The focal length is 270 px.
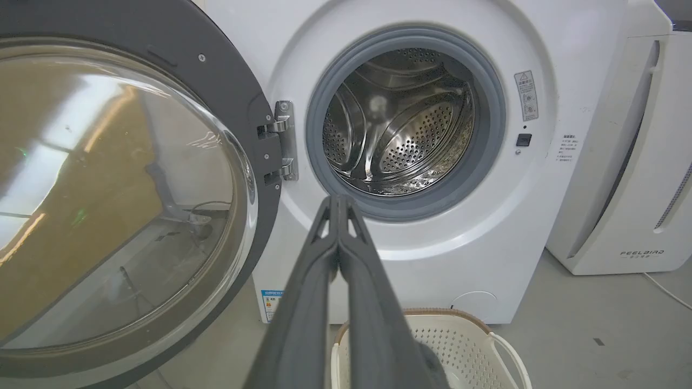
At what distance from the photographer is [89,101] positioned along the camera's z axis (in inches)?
8.30

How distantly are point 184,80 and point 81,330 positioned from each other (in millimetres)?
287

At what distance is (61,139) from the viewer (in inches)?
8.18

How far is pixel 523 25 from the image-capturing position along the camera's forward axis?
1.186ft

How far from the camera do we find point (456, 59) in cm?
39.4

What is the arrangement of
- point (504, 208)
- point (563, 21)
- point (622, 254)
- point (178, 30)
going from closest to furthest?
point (178, 30) → point (563, 21) → point (504, 208) → point (622, 254)

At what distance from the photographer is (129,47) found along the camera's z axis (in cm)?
23.3

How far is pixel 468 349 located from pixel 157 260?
56.1 centimetres

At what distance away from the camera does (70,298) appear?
0.25m

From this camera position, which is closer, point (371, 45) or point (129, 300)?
point (129, 300)

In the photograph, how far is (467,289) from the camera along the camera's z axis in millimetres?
571

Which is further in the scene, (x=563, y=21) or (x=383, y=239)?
(x=383, y=239)

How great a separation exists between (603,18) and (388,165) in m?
0.58

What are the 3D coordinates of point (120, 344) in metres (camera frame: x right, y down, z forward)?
(-0.239, 0.168, 0.270)

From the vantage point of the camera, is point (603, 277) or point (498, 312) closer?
point (498, 312)

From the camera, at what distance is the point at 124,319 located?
293mm

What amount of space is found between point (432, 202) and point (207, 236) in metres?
0.39

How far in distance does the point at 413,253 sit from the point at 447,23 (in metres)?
0.41

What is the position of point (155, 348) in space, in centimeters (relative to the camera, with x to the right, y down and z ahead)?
(-20.0, 17.0, 27.2)

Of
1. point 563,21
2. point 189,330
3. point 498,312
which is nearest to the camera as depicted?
point 189,330

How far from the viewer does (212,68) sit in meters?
0.30

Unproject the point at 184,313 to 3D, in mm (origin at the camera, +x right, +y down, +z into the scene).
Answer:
(-190, 149, 309)

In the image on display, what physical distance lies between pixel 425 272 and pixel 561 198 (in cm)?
29.0
